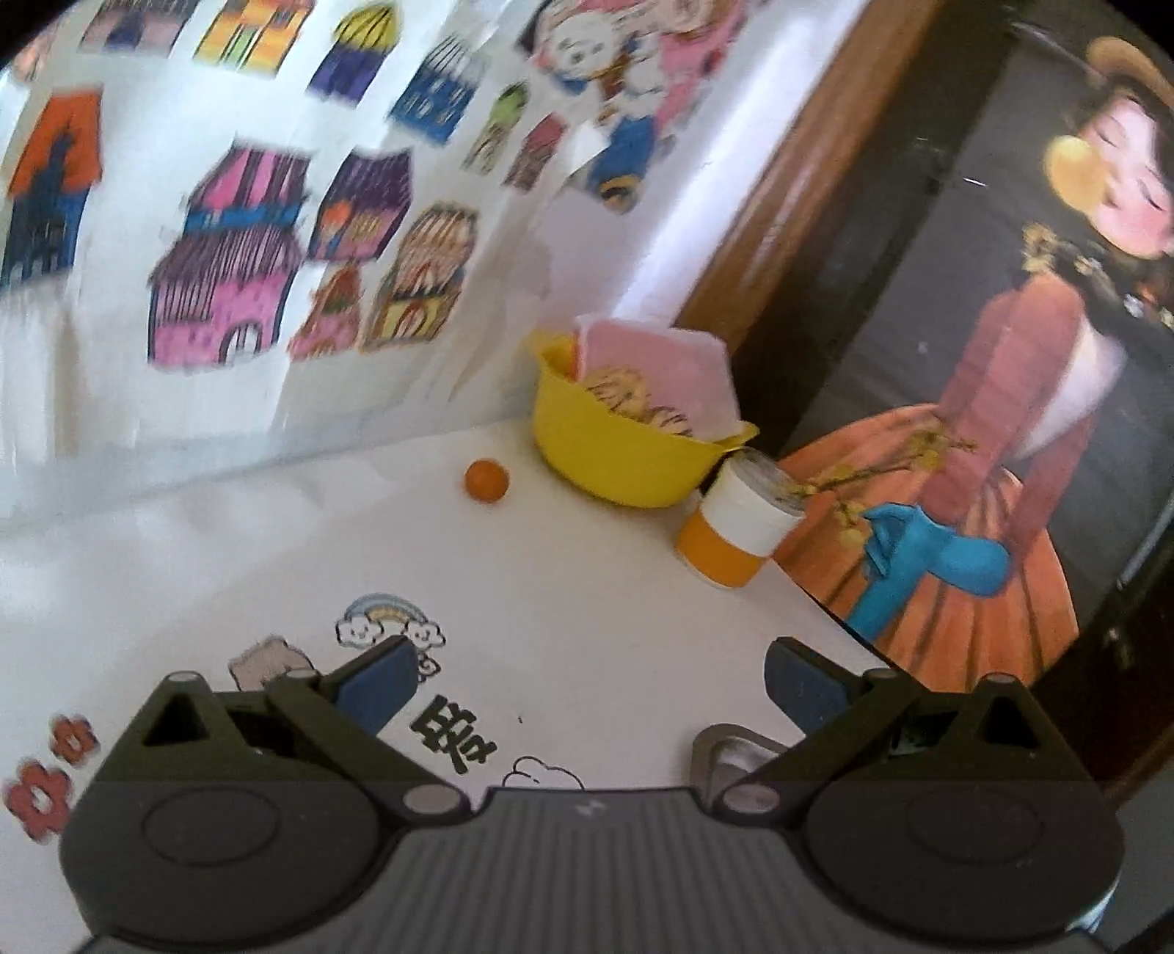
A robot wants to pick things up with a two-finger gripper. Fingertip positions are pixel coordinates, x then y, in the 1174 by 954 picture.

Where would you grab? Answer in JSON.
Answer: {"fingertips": [[450, 469], [517, 503]]}

